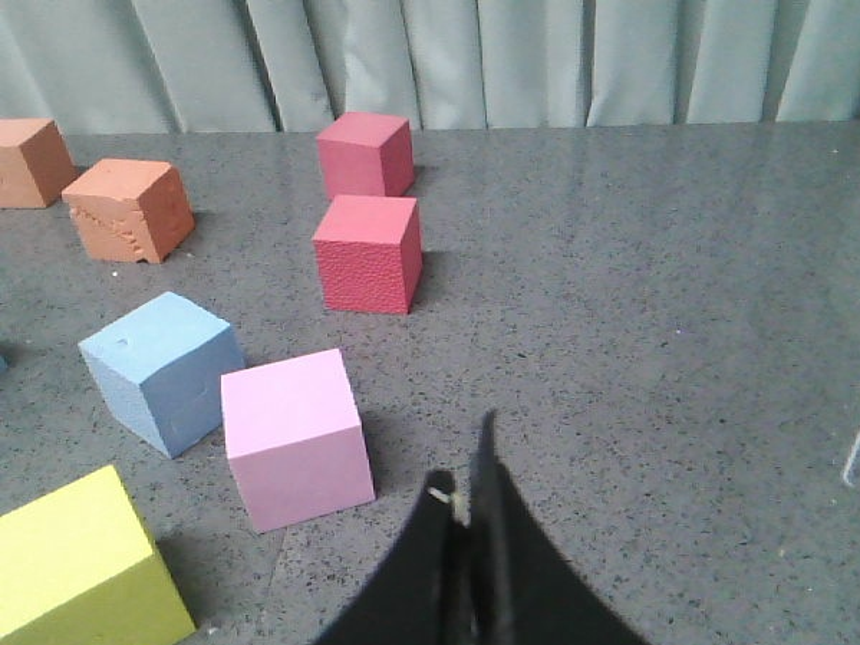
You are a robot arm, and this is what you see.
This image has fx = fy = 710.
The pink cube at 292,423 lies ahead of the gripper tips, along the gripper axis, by 20 cm.
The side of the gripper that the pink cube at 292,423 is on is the left.
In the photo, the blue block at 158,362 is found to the left of the gripper.
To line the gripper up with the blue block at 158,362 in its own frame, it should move 16 cm left and 8 cm down.
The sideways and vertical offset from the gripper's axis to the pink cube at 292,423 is 8 cm left and 9 cm down.
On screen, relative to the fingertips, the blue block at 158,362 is higher.
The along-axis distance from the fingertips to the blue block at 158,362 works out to 25 cm.
